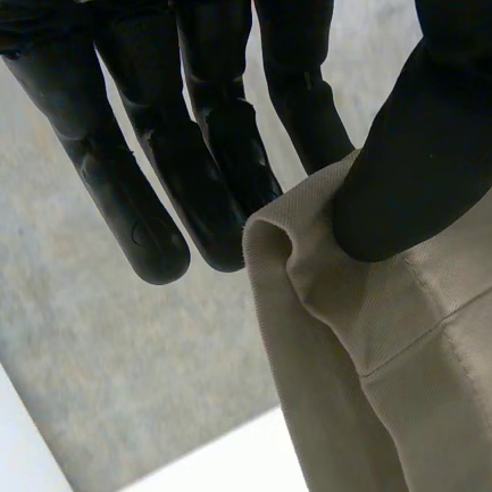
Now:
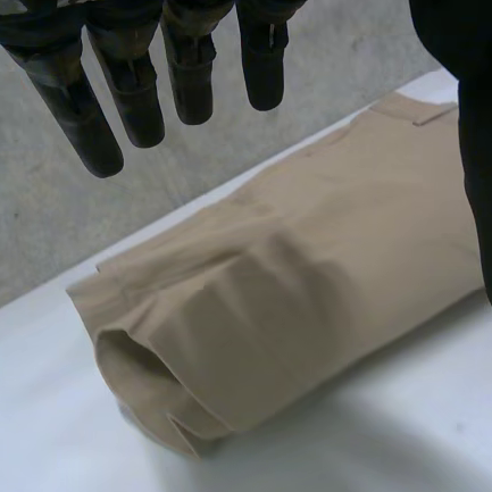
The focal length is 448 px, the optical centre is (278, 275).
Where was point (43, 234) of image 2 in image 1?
[262, 377]
